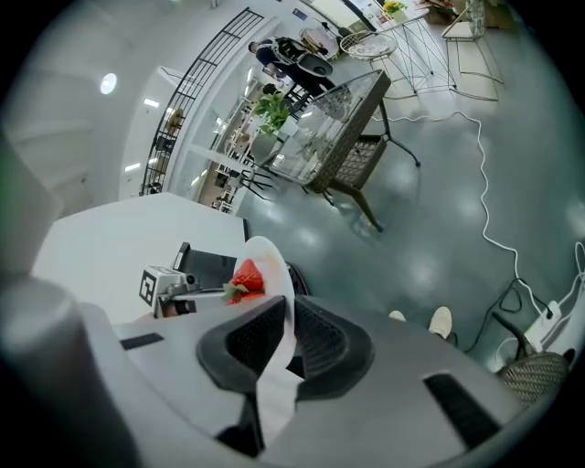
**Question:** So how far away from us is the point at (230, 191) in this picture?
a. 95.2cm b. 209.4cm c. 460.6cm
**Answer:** c

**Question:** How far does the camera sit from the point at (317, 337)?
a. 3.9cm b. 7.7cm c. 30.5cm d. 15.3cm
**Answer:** b

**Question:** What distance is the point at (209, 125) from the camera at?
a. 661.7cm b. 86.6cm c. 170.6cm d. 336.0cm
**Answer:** d

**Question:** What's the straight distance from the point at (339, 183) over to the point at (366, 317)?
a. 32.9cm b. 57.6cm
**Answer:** b

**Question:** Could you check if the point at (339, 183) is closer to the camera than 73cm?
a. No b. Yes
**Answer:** b

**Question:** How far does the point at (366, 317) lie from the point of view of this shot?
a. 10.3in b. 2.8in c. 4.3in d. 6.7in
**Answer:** b

